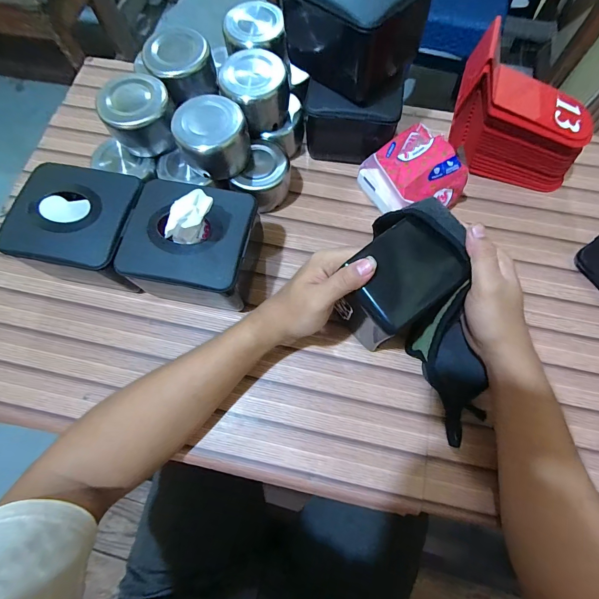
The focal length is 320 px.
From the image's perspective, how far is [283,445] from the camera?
34.9 centimetres

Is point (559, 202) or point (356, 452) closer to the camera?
point (356, 452)

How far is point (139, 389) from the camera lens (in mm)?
315

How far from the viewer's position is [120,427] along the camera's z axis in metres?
0.299

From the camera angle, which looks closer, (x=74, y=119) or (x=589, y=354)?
(x=589, y=354)

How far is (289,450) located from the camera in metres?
0.347

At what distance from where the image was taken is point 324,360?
0.378 m

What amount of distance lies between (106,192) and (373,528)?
1.851 feet

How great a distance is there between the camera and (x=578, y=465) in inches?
10.60

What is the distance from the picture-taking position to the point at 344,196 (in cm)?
45.0

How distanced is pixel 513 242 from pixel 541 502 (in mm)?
301

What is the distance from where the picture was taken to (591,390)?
0.354 meters

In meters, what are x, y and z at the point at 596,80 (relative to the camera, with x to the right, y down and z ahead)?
(0.966, -0.710, 1.023)

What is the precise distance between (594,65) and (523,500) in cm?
144.6

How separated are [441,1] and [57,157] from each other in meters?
1.130

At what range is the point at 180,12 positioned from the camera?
1.592 m

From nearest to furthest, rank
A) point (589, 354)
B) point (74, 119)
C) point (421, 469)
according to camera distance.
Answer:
point (421, 469), point (589, 354), point (74, 119)

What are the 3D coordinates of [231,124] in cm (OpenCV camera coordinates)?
(-7.6, -19.9, 37.4)

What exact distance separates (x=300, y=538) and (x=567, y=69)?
5.417ft

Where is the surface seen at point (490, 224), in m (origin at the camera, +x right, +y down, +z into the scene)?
(0.259, -0.101, 0.428)

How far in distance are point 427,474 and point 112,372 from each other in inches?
14.60

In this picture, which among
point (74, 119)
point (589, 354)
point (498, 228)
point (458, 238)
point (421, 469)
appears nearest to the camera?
point (458, 238)

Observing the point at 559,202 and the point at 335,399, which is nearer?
the point at 335,399
